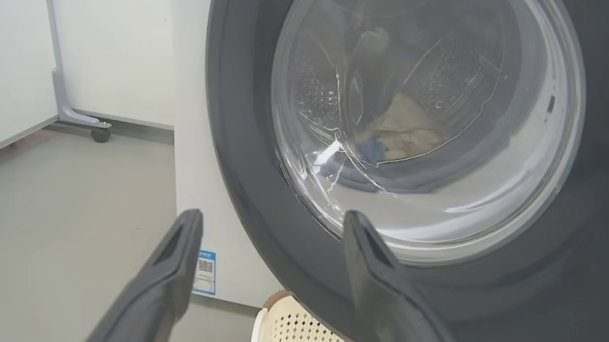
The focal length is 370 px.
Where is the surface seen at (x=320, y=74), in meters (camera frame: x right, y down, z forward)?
(0.021, -0.125, 0.477)

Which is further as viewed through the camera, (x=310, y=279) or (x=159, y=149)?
(x=159, y=149)

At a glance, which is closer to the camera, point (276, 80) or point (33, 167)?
point (276, 80)

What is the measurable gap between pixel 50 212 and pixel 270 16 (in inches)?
30.79

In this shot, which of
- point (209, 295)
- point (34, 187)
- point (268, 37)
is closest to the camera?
point (268, 37)

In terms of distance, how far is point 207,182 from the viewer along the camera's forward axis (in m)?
0.53

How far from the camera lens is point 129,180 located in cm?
100.7

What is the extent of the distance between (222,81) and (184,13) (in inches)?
3.52

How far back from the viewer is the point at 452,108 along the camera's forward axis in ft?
1.62

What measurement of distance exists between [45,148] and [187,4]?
3.283 ft

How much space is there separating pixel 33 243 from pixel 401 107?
0.81 metres

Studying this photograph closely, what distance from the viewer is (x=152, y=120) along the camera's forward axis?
1157 millimetres

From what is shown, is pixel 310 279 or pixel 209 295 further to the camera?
pixel 209 295

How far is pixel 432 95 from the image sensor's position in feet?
1.60

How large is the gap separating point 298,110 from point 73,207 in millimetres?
710

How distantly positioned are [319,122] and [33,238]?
70.7 centimetres

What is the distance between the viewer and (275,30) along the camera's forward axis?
1.377 ft

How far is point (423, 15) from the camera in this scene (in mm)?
439

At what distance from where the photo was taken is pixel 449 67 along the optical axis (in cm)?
46.8

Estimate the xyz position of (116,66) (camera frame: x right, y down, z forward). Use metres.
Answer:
(-0.584, -0.324, 1.081)

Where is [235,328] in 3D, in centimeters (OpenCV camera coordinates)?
(-12.3, 28.4, 64.9)

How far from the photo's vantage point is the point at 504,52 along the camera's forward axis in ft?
1.46

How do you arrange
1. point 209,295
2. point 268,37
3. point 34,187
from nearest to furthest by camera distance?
point 268,37
point 209,295
point 34,187
